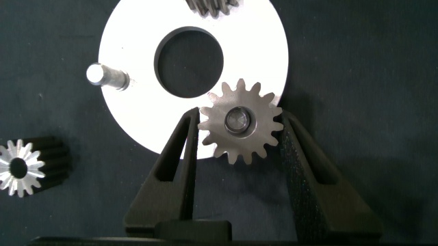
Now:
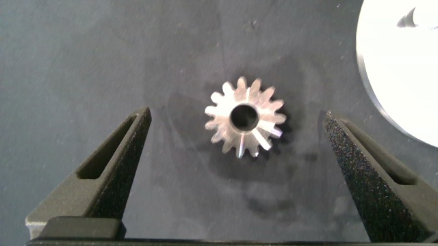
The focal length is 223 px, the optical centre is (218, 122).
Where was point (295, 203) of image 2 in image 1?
[104, 226]
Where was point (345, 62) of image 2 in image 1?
[106, 108]
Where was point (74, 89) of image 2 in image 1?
out of view
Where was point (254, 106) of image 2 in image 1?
[21, 158]
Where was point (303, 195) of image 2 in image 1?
[107, 218]
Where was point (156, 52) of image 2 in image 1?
out of view
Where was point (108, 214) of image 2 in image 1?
on the gripper
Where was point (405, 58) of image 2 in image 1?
[134, 98]
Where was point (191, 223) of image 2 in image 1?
out of view
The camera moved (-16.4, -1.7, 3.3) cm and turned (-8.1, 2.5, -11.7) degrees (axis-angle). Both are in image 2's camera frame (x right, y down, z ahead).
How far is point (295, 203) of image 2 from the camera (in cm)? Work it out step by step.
In image 1: (104, 226)
Lens distortion: small
Corrected for the turn = (104, 226) rotated by (8.1, -2.5, 11.7) degrees = (82, 167)
Disparity in x = 82 - 295 = -213 px
Pixels from centre = 82 - 218 = -136 px
Depth = (focal length × move right - pixels from centre × move ahead) / disparity = (223 × (-16.4) - (-136) × 3.3) / (-213) = (-3657.2 - (-448.8)) / (-213) = -3208.4 / (-213) = 15.1 cm
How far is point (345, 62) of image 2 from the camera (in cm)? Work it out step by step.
In image 1: (106, 108)
Lens distortion: small
Corrected for the turn = (106, 108) rotated by (8.1, -2.5, 11.7) degrees = (99, 51)
Disparity in x = 99 - 345 = -246 px
Pixels from centre = 99 - 218 = -119 px
Depth = (focal length × move right - pixels from centre × move ahead) / disparity = (223 × (-16.4) - (-119) × 3.3) / (-246) = (-3657.2 - (-392.7)) / (-246) = -3264.5 / (-246) = 13.3 cm
